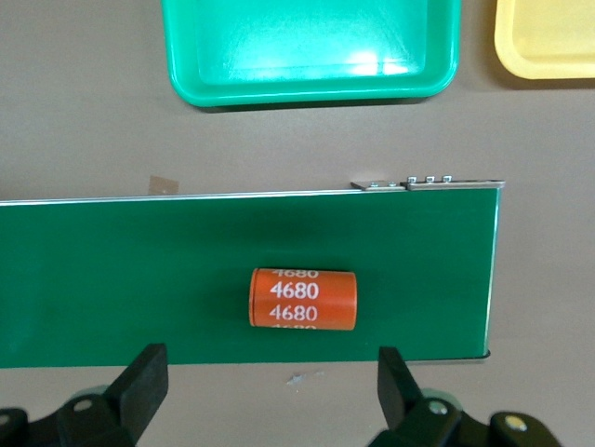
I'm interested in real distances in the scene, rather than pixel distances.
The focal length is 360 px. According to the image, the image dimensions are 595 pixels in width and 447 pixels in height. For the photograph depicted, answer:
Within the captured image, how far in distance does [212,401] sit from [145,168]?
0.270m

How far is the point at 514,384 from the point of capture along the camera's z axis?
1.304 feet

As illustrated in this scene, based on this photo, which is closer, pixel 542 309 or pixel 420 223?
pixel 420 223

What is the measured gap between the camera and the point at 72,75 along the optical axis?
0.341 metres

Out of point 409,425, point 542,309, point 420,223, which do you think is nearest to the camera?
point 409,425

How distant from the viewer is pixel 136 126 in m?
0.349

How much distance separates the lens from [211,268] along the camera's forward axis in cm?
30.1

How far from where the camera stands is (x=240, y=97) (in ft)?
1.039

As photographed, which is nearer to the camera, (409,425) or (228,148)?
(409,425)

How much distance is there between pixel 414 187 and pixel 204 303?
198mm

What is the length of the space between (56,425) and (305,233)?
8.37 inches

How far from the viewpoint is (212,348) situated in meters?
0.314

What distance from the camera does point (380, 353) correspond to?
0.142m

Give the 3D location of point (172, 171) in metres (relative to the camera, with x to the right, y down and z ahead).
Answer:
(-0.127, -0.053, 0.357)

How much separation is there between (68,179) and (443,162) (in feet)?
1.232

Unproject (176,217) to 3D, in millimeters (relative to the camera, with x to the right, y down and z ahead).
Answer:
(-101, -6, 292)

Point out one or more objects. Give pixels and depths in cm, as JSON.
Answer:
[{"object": "orange cylinder", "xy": [304, 299], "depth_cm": 26.5}]

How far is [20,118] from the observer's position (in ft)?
1.147
